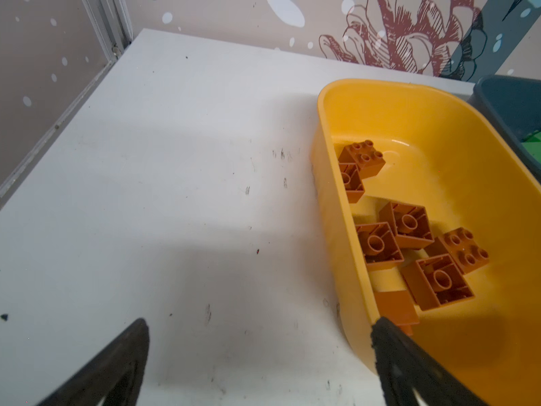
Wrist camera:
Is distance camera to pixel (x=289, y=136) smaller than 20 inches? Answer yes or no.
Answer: Yes
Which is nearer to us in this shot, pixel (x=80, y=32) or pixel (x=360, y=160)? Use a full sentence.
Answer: When pixel (x=80, y=32) and pixel (x=360, y=160) are compared by distance to the camera, the closer is pixel (x=360, y=160).
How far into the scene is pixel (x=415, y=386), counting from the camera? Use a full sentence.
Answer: Pixel (x=415, y=386) lies at roughly 2.9 inches from the camera.
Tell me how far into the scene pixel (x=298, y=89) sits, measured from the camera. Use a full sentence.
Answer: In camera coordinates, pixel (x=298, y=89) has a depth of 12.6 inches.
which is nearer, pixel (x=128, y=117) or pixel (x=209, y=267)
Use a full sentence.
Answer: In the depth comparison of pixel (x=128, y=117) and pixel (x=209, y=267), the closer one is pixel (x=209, y=267).
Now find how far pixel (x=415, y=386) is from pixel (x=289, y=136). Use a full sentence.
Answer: Pixel (x=289, y=136) and pixel (x=415, y=386) are 9.1 inches apart.
